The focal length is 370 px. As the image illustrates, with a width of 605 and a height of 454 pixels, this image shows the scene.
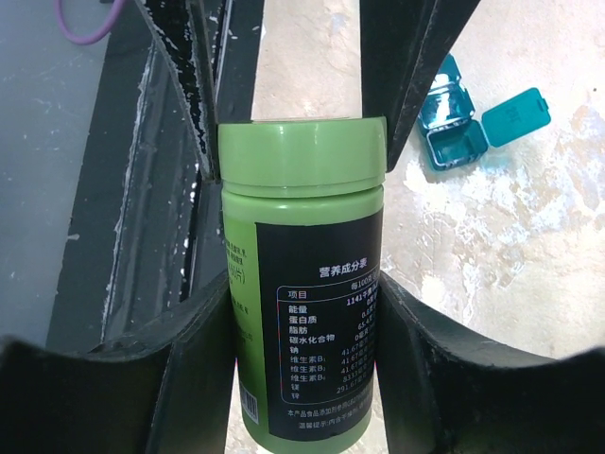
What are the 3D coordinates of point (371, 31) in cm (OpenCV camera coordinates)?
(1.9, -6.2, 11.4)

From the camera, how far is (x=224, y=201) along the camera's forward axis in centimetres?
10.4

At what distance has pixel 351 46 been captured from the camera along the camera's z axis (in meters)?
0.321

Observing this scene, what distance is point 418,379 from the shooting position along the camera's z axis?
0.082m

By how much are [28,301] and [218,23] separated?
0.982ft

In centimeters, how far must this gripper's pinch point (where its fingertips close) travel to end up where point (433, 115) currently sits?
18.8

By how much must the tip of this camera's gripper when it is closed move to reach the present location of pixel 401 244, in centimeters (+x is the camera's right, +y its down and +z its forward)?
(7.1, -0.9, 13.4)

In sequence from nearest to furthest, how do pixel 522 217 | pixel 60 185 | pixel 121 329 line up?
pixel 522 217, pixel 121 329, pixel 60 185

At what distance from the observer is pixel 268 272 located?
10.0 cm

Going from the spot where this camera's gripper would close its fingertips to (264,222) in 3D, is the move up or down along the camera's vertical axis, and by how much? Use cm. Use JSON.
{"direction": "up", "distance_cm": 2.0}

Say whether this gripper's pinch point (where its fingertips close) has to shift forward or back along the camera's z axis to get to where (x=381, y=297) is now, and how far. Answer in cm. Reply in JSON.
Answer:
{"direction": "back", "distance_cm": 2.8}

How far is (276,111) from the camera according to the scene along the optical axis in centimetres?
32.1

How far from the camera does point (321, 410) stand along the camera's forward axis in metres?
0.113

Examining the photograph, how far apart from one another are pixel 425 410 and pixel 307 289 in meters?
0.040

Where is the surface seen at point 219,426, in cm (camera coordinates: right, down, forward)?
(-2.6, 5.6, 10.8)

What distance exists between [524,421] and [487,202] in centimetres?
25.8

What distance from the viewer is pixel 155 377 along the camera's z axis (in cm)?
6.3

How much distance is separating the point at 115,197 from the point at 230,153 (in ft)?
0.881

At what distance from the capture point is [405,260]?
0.280m

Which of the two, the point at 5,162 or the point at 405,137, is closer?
the point at 405,137

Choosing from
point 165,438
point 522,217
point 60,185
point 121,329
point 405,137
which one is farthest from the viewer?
point 60,185

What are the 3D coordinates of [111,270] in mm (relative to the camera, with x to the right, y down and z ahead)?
(-166, 31, 308)

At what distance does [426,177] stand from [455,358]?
0.802ft

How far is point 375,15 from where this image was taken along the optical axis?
0.109 meters

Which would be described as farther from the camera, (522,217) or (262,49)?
(262,49)
